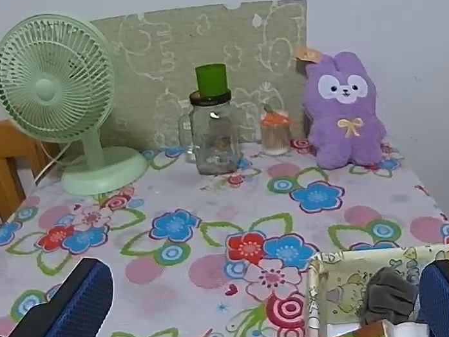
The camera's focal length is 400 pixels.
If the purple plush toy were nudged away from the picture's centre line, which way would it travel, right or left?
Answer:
right
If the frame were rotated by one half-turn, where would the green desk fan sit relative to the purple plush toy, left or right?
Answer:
right
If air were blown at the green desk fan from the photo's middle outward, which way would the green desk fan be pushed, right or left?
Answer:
left
